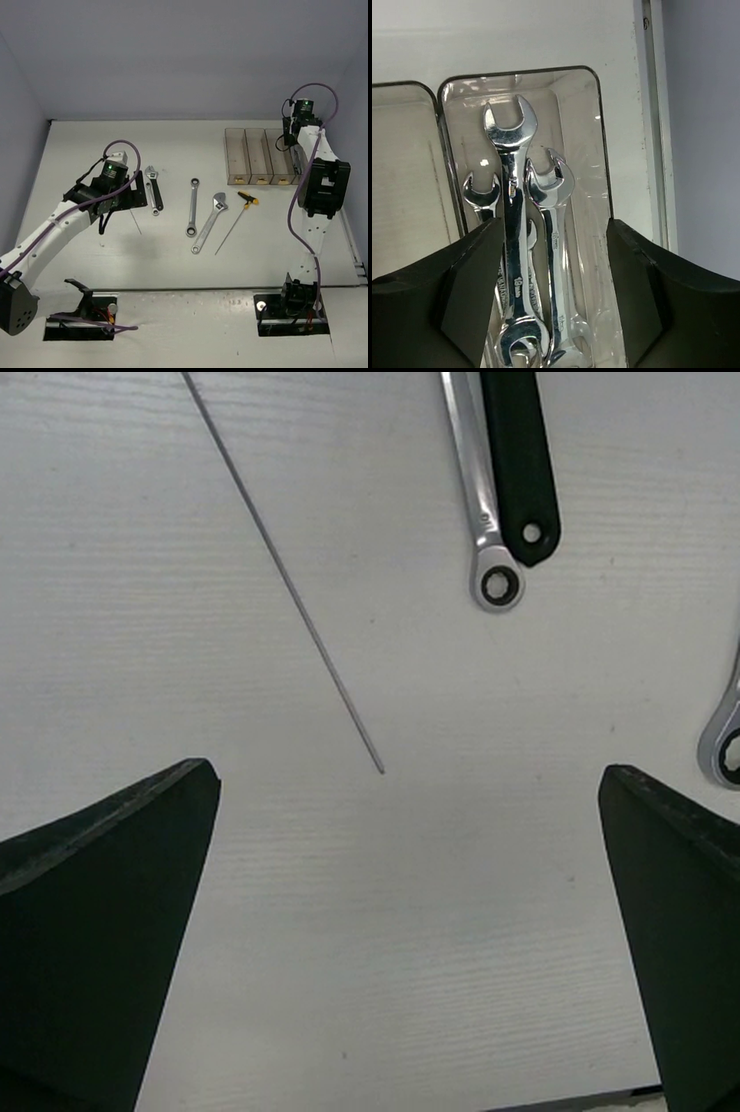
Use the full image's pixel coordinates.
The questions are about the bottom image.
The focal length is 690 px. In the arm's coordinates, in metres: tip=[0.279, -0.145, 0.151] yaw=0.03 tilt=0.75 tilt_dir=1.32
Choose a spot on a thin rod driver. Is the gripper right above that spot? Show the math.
Thin rod driver: pixel (259, 524)
Spot straight below the gripper: (337, 685)
Gap right in the image ≈ -0.029 m
Gap up in the image ≈ 0.062 m
Image right, in the arm's axes = (cos(yaw), sin(yaw)) = (cos(0.03), sin(0.03)) = (1.000, 0.030)
Image up, in the arm's axes = (-sin(yaw), cos(yaw)) = (-0.030, 1.000)
Move = gap right × image right + gap up × image up = -0.029 × (1.000, 0.030) + 0.062 × (-0.030, 1.000) = (-0.031, 0.061) m
Target = tip + move = (0.279, -0.145) + (-0.031, 0.061) = (0.248, -0.084) m
Length of the move = √((-0.031)² + 0.061²) = 0.068 m
Lined up (within 0.02 m)? 0.068 ≥ 0.02, so no
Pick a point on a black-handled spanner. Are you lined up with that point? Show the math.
Black-handled spanner: pixel (507, 412)
Spot straight below the gripper: (337, 685)
Gap right in the image ≈ 0.064 m
Gap up in the image ≈ 0.105 m
Image right, in the arm's axes = (cos(yaw), sin(yaw)) = (cos(0.03), sin(0.03)) = (1.000, 0.030)
Image up, in the arm's axes = (-sin(yaw), cos(yaw)) = (-0.030, 1.000)
Move = gap right × image right + gap up × image up = 0.064 × (1.000, 0.030) + 0.105 × (-0.030, 1.000) = (0.061, 0.107) m
Target = tip + move = (0.279, -0.145) + (0.061, 0.107) = (0.340, -0.038) m
Length of the move = √(0.061² + 0.107²) = 0.123 m
Lined up (within 0.02 m)? 0.123 ≥ 0.02, so no
